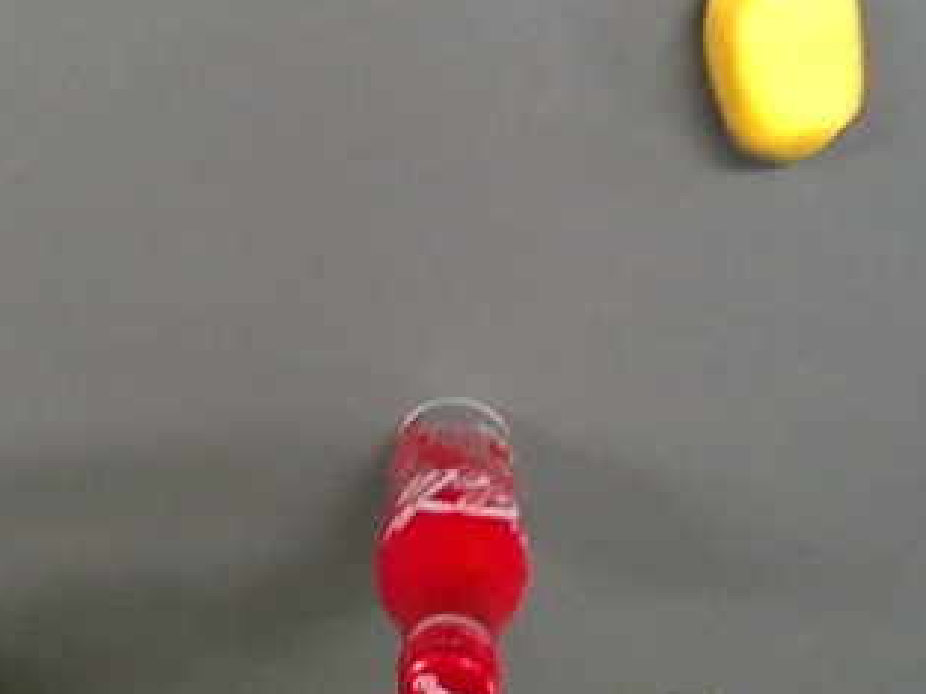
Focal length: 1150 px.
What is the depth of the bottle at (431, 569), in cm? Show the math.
Actual size ≈ 4.8 cm
Opposite edges: (378, 569), (526, 569)
Size in pixels = 526 − 378 = 148 px
Distance from the camera = focal length × actual size / size in pixels = 1150 × 4.8 / 148 = 37.3 cm
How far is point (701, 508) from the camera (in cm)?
49.2
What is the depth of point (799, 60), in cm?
40.9
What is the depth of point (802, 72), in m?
0.410
